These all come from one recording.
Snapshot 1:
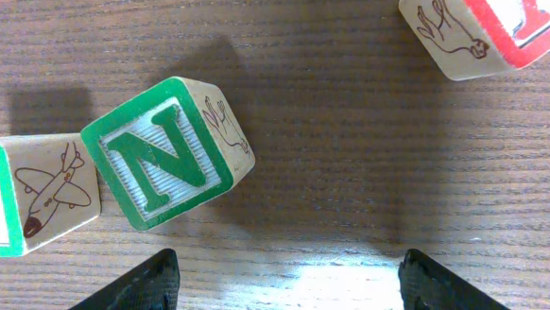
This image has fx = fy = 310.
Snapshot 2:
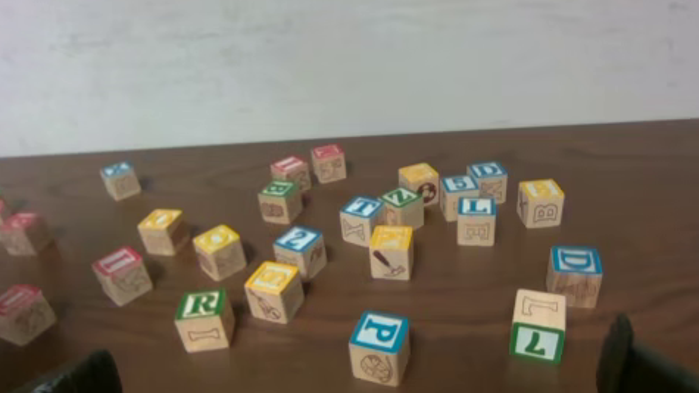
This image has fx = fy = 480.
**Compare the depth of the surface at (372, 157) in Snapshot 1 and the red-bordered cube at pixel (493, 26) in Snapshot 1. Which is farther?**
The surface at (372, 157) in Snapshot 1

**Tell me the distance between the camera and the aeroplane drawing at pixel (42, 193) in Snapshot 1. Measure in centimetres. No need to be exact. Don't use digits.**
Nine centimetres

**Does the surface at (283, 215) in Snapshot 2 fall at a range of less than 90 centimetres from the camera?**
Yep

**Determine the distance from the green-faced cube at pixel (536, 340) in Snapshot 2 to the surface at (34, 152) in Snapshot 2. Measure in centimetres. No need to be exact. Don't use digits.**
Seventy centimetres

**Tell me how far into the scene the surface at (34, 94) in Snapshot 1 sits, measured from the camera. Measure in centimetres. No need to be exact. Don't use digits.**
Eleven centimetres

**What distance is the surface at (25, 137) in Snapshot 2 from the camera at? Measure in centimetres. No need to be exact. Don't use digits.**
Sixty-seven centimetres

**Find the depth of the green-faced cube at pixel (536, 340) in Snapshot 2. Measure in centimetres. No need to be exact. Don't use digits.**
Twenty-eight centimetres

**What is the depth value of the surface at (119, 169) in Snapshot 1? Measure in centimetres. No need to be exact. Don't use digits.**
Seven centimetres

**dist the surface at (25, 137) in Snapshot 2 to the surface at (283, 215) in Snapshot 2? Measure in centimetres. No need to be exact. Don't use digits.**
Forty-six centimetres

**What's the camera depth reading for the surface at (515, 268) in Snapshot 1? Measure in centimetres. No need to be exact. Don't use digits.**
Ten centimetres

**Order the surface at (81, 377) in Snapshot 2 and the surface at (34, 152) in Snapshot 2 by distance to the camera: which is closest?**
The surface at (81, 377) in Snapshot 2

